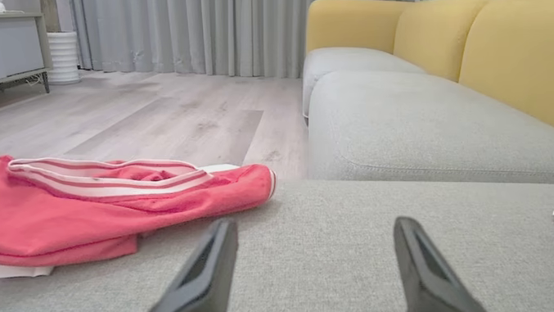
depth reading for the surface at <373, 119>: 85.2cm.
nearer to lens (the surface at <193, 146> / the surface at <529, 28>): The surface at <529, 28>.
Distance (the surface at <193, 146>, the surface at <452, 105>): 115.1cm.
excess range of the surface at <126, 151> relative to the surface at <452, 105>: 76.5cm.
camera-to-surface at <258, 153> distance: 173.0cm.
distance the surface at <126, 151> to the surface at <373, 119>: 121.3cm.
